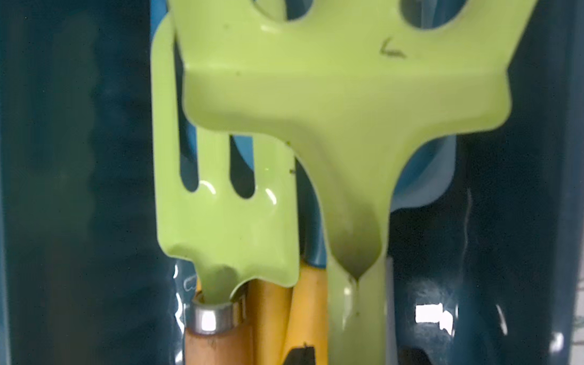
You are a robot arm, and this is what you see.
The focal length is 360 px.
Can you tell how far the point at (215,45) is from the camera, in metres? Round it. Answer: ~0.07 m
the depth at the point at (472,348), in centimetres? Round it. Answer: ~13 cm
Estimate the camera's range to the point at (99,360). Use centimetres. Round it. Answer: ~16 cm
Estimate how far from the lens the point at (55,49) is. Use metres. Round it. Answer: ~0.13 m
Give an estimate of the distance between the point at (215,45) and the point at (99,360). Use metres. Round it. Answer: ~0.14 m
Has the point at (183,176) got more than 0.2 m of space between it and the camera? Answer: nope
